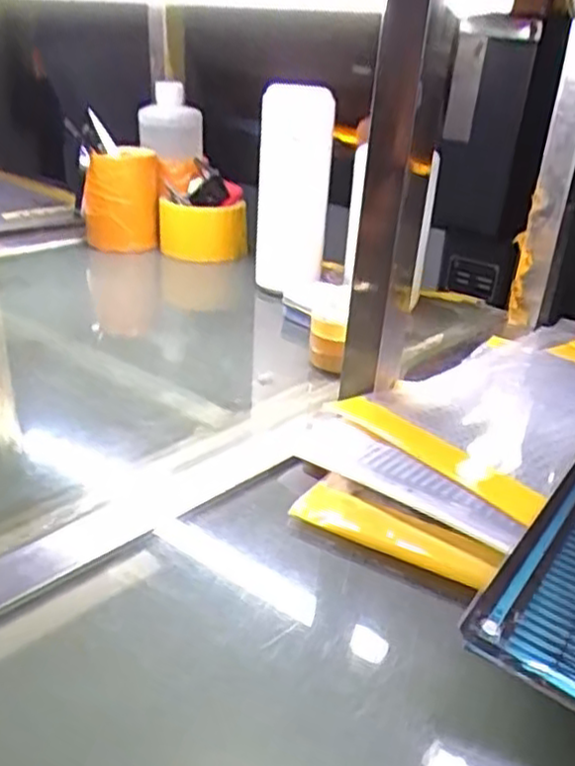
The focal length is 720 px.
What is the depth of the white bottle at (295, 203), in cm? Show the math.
Edge pixels: (295, 84), (281, 296)
Actual span ≈ 18.8 cm
Span in the image = √((295 - 281)² + (296 - 84)²) = 212 px
Depth = focal length × actual span / span in the image = 720 × 18.8 / 212 = 63.8 cm
